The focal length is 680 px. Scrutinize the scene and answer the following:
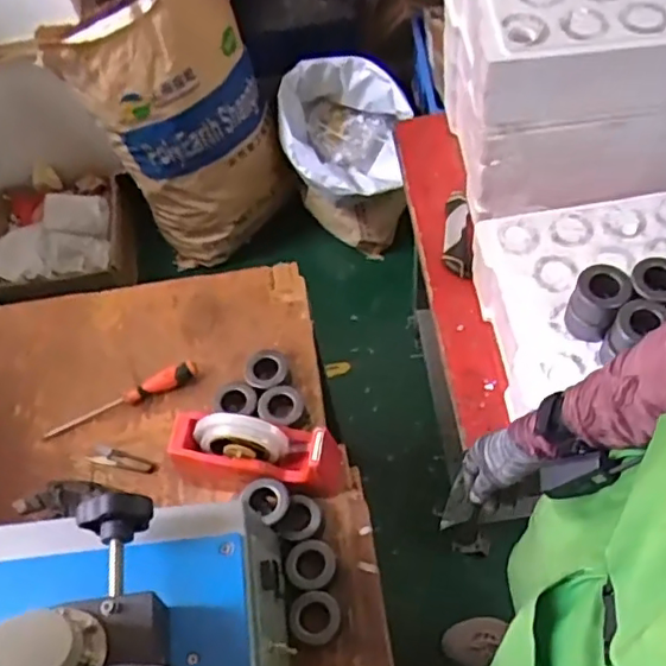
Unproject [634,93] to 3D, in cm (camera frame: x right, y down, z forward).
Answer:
(37.8, -29.5, 85.6)

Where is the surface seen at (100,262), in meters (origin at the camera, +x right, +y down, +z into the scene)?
(-0.541, -0.154, 1.716)

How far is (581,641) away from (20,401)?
0.838m

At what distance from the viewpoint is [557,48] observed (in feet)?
2.646

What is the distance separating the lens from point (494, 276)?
0.856m

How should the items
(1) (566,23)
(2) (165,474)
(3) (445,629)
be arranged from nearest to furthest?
(1) (566,23), (2) (165,474), (3) (445,629)

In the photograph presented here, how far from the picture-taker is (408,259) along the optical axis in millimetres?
1775

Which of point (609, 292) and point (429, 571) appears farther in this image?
point (429, 571)

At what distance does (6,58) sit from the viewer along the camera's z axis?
5.268 ft

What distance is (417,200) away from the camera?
1080 mm

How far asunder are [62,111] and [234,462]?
1.194 metres

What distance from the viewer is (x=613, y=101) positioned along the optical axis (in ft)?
2.824

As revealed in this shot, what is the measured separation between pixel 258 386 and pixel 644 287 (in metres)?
0.506

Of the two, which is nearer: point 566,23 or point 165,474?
point 566,23

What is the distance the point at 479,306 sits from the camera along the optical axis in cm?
96.2

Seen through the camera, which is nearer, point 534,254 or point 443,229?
point 534,254

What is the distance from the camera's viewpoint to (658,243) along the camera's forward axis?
2.787ft

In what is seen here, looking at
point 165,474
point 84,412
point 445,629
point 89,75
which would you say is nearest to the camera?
point 165,474

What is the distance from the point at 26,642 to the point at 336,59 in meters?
1.481

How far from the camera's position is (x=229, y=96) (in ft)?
5.308

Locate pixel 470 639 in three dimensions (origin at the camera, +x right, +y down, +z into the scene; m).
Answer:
(0.270, 0.603, 1.252)

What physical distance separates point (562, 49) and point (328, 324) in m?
1.054

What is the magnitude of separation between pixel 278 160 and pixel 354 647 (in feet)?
4.299
